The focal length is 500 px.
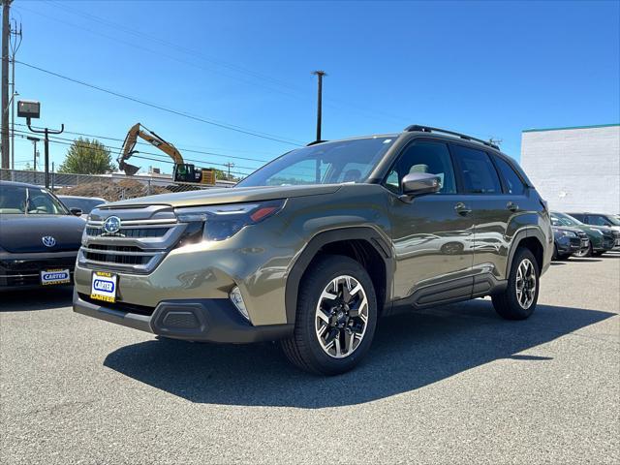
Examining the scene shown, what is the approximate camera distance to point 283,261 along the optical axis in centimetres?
318

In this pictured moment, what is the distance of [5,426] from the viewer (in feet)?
8.78

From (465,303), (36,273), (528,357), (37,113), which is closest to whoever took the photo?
(528,357)

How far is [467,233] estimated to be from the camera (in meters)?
4.66

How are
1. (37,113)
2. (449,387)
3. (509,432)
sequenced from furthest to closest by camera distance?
1. (37,113)
2. (449,387)
3. (509,432)

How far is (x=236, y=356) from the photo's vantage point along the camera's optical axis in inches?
159

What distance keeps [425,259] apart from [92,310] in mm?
2596

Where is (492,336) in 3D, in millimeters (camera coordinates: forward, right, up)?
(4918, 1785, -1018)

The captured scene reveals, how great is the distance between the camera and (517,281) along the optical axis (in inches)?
220

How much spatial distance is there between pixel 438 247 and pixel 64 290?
18.3 ft

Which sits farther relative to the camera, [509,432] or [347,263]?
[347,263]

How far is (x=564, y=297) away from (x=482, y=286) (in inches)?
143

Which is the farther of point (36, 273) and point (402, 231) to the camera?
point (36, 273)

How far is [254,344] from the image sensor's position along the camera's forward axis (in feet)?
14.5

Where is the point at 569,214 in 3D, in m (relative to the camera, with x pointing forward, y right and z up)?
(19.59, 10.09, 0.70)

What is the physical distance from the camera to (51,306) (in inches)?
236

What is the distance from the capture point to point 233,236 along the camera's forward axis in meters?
3.07

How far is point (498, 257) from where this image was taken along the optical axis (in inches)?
203

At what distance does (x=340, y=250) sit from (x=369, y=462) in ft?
5.82

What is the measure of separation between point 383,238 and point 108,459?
7.63 feet

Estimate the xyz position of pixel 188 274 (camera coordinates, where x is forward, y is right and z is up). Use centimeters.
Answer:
(305, -74, -26)

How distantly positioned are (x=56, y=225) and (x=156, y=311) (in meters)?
4.02
